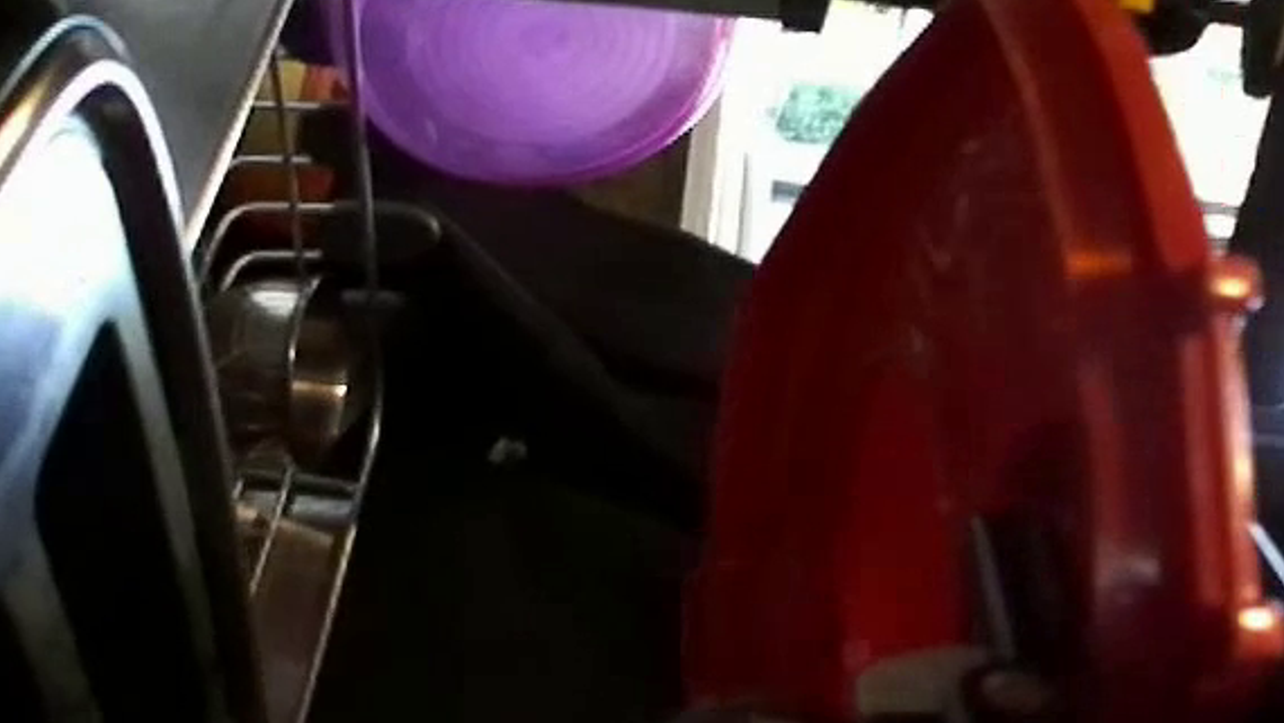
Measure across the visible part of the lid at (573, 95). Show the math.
Physical size ≈ 14.8 cm
Edges: (359, 74), (704, 109)
Apparent size = √((704 - 359)² + (109 - 74)²) = 347 px
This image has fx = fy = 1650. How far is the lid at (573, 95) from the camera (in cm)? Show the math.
Depth = focal length × physical size / apparent size = 1650 × 14.8 / 347 = 70.4 cm
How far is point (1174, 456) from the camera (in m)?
0.134
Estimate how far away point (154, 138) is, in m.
0.235
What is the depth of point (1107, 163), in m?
0.147
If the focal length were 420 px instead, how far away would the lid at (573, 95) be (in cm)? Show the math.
Depth = focal length × physical size / apparent size = 420 × 14.8 / 347 = 17.9 cm
